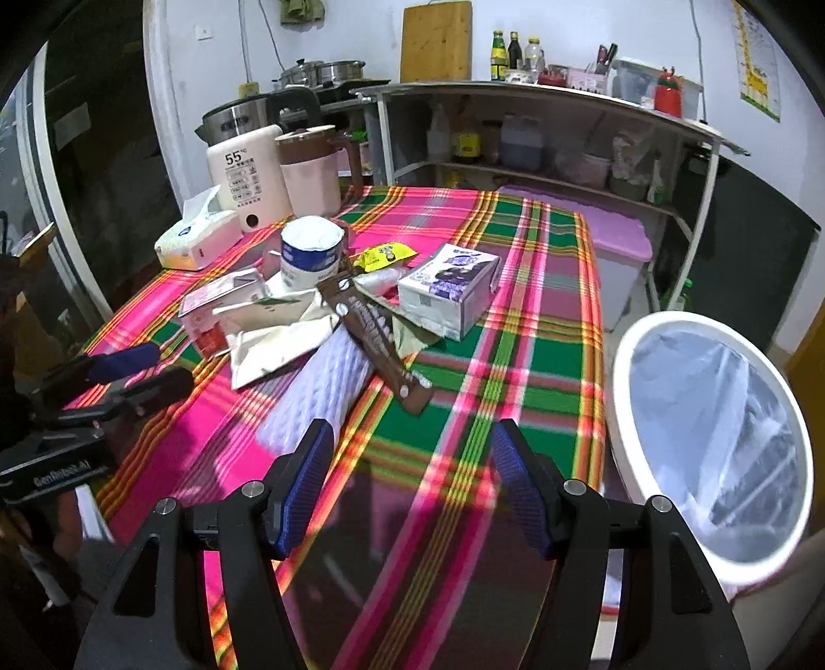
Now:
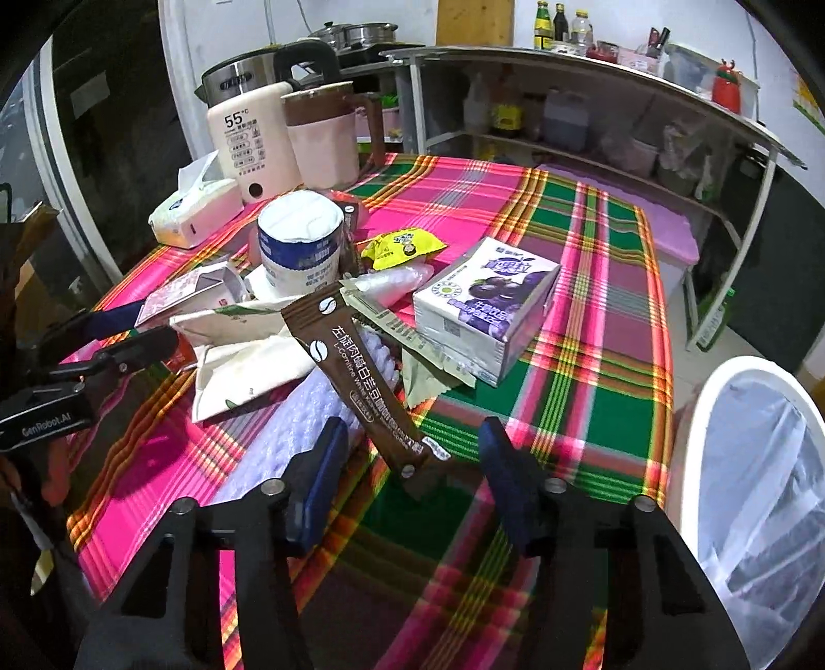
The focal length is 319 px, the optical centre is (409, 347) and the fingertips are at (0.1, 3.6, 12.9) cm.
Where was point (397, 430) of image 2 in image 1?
[395, 364]
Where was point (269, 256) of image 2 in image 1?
[290, 262]
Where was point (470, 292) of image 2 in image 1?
[436, 277]
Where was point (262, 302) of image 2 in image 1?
[289, 294]
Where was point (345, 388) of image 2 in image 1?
[358, 334]
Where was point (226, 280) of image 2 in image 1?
[257, 280]
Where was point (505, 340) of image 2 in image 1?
[460, 301]
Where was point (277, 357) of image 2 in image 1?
[301, 333]
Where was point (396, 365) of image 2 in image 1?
[390, 331]
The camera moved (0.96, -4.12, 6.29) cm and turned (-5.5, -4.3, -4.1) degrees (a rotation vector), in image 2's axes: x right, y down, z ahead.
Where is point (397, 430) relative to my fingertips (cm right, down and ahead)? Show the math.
Match in image 1: (395, 364)
Lens distortion: small
With the camera's turn undone = (395, 364) rotated by (5.5, 4.3, 4.1) degrees = (419, 333)
Disparity in y = 333 - 430 = -97 px
Pixels from centre = 333 - 347 = -14 px
Depth = (focal length * move down - pixels from centre * move ahead) / disparity = (319 * (-4.12) - (-14) * 6.29) / (-97) = (-1314.28 - (-88.06)) / (-97) = -1226.22 / (-97) = 12.6 cm
Right of the camera = (x - centre x) * depth / focal length = (397 - 409) * 12.6 / 319 = -0.5 cm
Down from the camera = (y - centre y) * depth / focal length = (430 - 347) * 12.6 / 319 = 3.3 cm
From the fingertips = (right, down, depth) - fingertips = (-0.5, 3.3, 12.6) - (0.1, 3.6, 12.9) = (-0.6, -0.3, -0.3) cm
Would the fingertips close on that exact spot? yes
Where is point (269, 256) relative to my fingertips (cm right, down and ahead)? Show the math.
Match in image 1: (290, 262)
Lens distortion: significant, but it mostly cancels in the depth
With the camera's turn undone = (290, 262) rotated by (5.5, 4.3, 4.1) degrees = (321, 223)
Disparity in x = 321 - 269 = 52 px
Pixels from centre = 321 - 409 = -88 px
Depth = (focal length * move right - pixels from centre * move ahead) / disparity = (319 * 0.96 - (-88) * 6.29) / 52 = (306.24 - (-553.52)) / 52 = 859.76 / 52 = 16.5 cm
Right of the camera ~ -8.1 cm
Down from the camera ~ -5.2 cm
From the fingertips = (right, down, depth) - fingertips = (-8.1, -5.2, 16.5) - (0.1, 3.6, 12.9) = (-8.2, -8.8, 3.6) cm
Would the fingertips close on that exact spot? no
